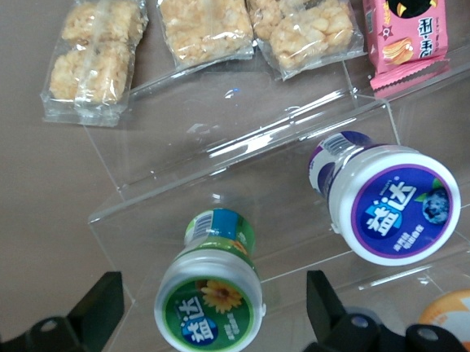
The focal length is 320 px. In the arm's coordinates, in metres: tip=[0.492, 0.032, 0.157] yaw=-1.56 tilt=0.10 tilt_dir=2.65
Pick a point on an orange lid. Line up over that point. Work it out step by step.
Orange lid: at (460, 313)
Spot straight below the gripper: (217, 274)
Offset right in the picture ≈ 0.122 m
Offset up in the picture ≈ -0.023 m
Picture right, in the arm's axes = (cos(yaw), sin(yaw)) = (cos(-1.56), sin(-1.56)) = (0.011, -1.000)
Picture up, in the arm's axes = (-sin(yaw), cos(yaw)) = (1.000, 0.011)
Move = offset right × picture right + offset up × picture up = 0.122 × (0.011, -1.000) + (-0.023) × (1.000, 0.011) = (-0.022, -0.122) m
Target = tip + move = (0.492, 0.032) + (-0.022, -0.122) = (0.470, -0.090) m
Length of the move = √((-0.022)² + (-0.122)²) = 0.124 m
Lined up before the move (within 0.02 m)? 0.124 ≥ 0.02, so no
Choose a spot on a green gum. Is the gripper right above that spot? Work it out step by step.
Green gum: at (210, 303)
Spot straight below the gripper: (217, 274)
Offset right in the picture ≈ -0.004 m
Offset up in the picture ≈ -0.013 m
Picture right, in the arm's axes = (cos(yaw), sin(yaw)) = (cos(-1.56), sin(-1.56)) = (0.011, -1.000)
Picture up, in the arm's axes = (-sin(yaw), cos(yaw)) = (1.000, 0.011)
Move = offset right × picture right + offset up × picture up = -0.004 × (0.011, -1.000) + (-0.013) × (1.000, 0.011) = (-0.013, 0.004) m
Target = tip + move = (0.492, 0.032) + (-0.013, 0.004) = (0.479, 0.036) m
Length of the move = √((-0.013)² + 0.004²) = 0.014 m
Lined up (within 0.02 m)? 0.014 < 0.02, so yes
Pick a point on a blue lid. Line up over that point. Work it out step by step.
Blue lid: at (394, 204)
Spot straight below the gripper: (217, 274)
Offset right in the picture ≈ 0.080 m
Offset up in the picture ≈ 0.037 m
Picture right, in the arm's axes = (cos(yaw), sin(yaw)) = (cos(-1.56), sin(-1.56)) = (0.011, -1.000)
Picture up, in the arm's axes = (-sin(yaw), cos(yaw)) = (1.000, 0.011)
Move = offset right × picture right + offset up × picture up = 0.080 × (0.011, -1.000) + 0.037 × (1.000, 0.011) = (0.038, -0.080) m
Target = tip + move = (0.492, 0.032) + (0.038, -0.080) = (0.530, -0.048) m
Length of the move = √(0.038² + (-0.080)²) = 0.089 m
Lined up before the move (within 0.02 m)? 0.089 ≥ 0.02, so no
